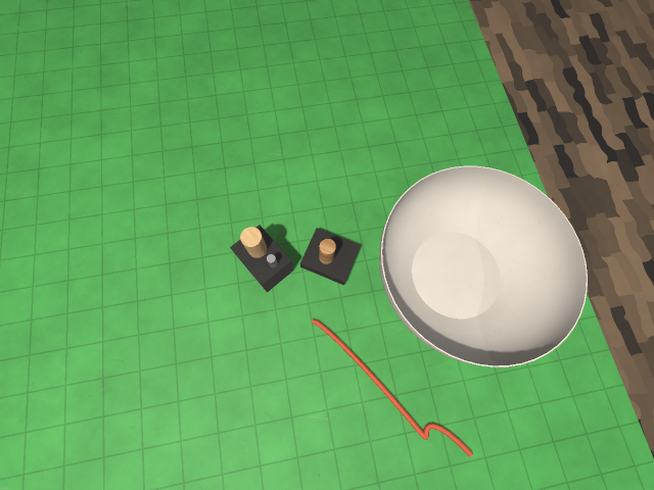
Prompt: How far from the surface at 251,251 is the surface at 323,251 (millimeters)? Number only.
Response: 85

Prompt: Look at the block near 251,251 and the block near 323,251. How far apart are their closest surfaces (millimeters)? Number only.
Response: 10

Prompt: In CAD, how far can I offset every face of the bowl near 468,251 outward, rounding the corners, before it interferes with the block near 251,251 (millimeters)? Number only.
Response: 108

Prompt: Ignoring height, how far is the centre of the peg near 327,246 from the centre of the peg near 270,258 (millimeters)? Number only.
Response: 69

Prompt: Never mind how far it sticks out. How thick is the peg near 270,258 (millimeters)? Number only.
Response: 10

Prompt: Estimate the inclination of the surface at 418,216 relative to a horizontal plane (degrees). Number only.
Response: 42

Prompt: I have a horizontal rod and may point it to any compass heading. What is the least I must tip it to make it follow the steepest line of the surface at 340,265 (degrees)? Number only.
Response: 0

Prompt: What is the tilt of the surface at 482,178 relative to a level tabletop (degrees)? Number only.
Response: 80

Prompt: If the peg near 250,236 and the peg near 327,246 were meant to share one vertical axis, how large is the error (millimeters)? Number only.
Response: 88

